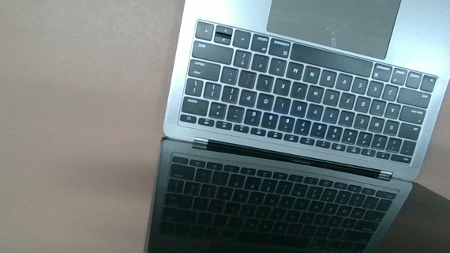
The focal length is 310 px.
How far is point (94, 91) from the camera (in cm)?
30.4
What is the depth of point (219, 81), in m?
0.311
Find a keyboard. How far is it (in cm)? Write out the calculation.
Position in the image: (257, 84)
Edges: (296, 142), (317, 49)
Apparent size = √((317 - 296)² + (142 - 49)²) = 95 px
Actual size ≈ 9.9 cm
Depth = focal length · actual size / apparent size = 310 · 9.9 / 95 = 32.3 cm
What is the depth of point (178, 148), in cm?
29.4
